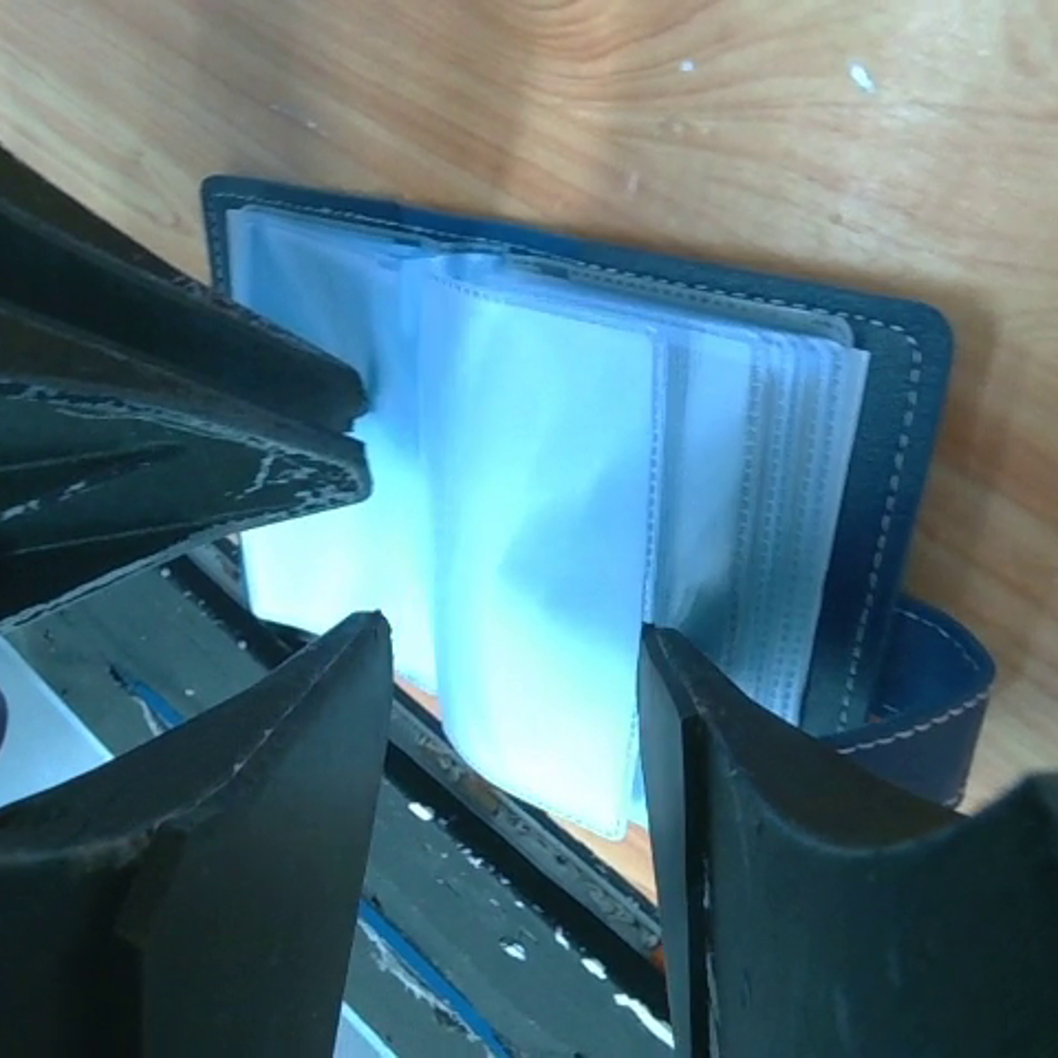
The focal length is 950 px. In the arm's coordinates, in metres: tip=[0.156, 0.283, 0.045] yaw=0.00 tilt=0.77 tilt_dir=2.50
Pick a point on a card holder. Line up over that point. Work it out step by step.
Card holder: at (898, 671)
Spot straight below the gripper: (566, 601)
Gap right in the picture ≈ 0.052 m
Gap up in the picture ≈ 0.001 m
Picture right, in the arm's axes = (cos(yaw), sin(yaw)) = (cos(0.00), sin(0.00)) = (1.000, 0.000)
Picture up, in the arm's axes = (-sin(yaw), cos(yaw)) = (0.000, 1.000)
Move = gap right * picture right + gap up * picture up = 0.052 * (1.000, 0.000) + 0.001 * (0.000, 1.000) = (0.052, 0.001) m
Target = tip + move = (0.156, 0.283) + (0.052, 0.001) = (0.208, 0.284) m
Length of the move = sqrt(0.052^2 + 0.001^2) = 0.052 m
Already lined up (within 0.02 m)? 0.052 >= 0.02, so no
